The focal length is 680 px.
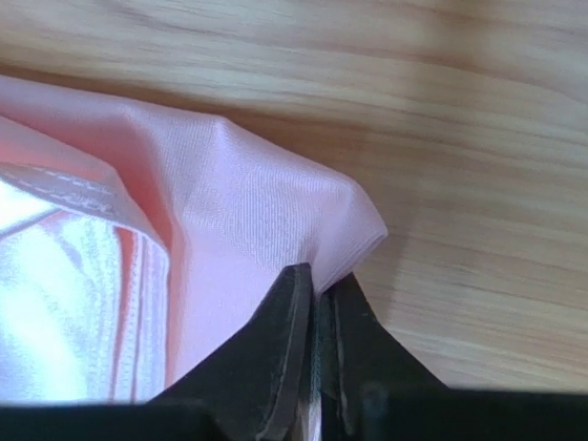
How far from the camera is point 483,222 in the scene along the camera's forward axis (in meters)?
0.159

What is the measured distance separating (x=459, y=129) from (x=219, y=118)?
55mm

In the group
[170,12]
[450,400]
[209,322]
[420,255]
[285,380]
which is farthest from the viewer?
[209,322]

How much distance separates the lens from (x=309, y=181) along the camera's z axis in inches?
6.21

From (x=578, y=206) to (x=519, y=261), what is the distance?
20mm

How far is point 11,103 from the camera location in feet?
0.543

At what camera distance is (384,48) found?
0.465 feet

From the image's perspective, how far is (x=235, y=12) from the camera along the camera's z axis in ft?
0.472

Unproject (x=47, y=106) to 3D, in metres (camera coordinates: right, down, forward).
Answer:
(-0.059, -0.028, 0.164)

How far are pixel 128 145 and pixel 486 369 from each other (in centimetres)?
11.1

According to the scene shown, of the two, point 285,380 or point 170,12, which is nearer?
point 285,380

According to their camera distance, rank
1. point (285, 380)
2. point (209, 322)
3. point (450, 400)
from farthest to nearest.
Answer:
point (209, 322) > point (285, 380) > point (450, 400)

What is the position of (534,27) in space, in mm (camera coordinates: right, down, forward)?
(48, -39, 133)

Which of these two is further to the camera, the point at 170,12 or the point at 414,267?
the point at 414,267

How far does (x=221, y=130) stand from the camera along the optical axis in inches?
6.20

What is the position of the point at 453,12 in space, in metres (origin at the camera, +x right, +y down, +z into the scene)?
(0.032, -0.042, 0.135)

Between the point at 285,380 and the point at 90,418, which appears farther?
the point at 285,380

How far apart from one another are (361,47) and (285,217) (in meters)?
0.044

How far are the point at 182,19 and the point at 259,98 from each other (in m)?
0.024

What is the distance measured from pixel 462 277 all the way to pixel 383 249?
0.069ft

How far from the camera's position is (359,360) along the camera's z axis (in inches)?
3.65

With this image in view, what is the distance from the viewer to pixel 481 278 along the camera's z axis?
0.168 m

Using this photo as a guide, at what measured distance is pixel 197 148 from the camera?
0.162 metres
